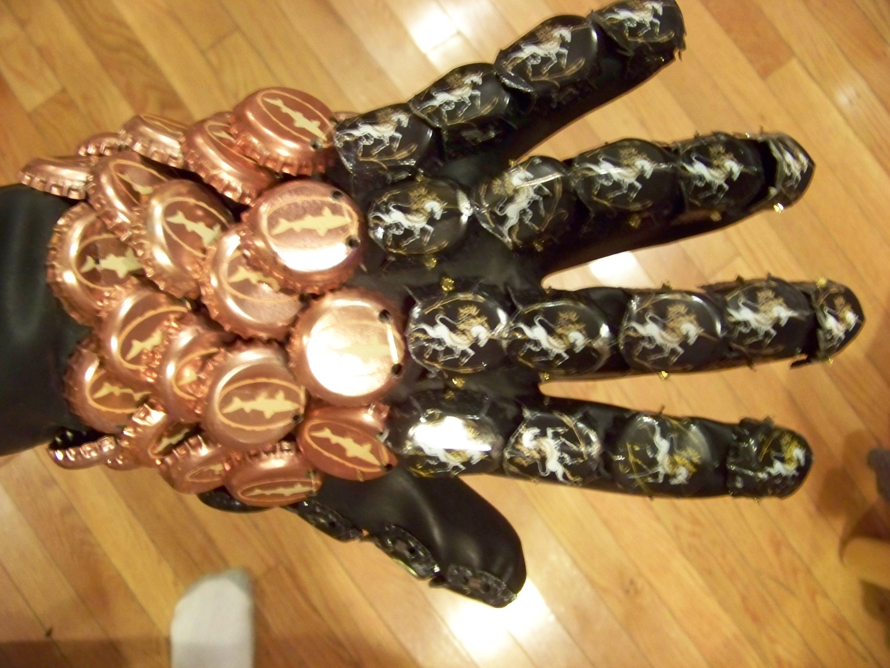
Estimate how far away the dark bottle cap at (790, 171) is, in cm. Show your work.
Edges: (766, 133), (780, 211)
Physical span ≈ 2.2 cm
Apparent span = √((780 - 766)² + (211 - 133)²) = 79 px
Focal length ≈ 920 px
Depth = focal length × physical span / apparent span = 920 × 2.2 / 79 = 25.6 cm
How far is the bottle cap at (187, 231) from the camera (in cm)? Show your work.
Edges: (202, 185), (156, 283)
Physical span ≈ 2.6 cm
Apparent span = √((202 - 156)² + (283 - 185)²) = 108 px
Depth = focal length × physical span / apparent span = 920 × 2.6 / 108 = 22.1 cm
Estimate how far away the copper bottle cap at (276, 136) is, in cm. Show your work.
Edges: (230, 131), (333, 131)
Physical span ≈ 2.6 cm
Apparent span = 333 - 230 = 103 px
Depth = focal length × physical span / apparent span = 920 × 2.6 / 103 = 23.2 cm
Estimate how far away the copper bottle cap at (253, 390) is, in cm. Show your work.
Edges: (253, 342), (253, 450)
Physical span ≈ 2.8 cm
Apparent span = 450 - 342 = 108 px
Depth = focal length × physical span / apparent span = 920 × 2.8 / 108 = 23.9 cm
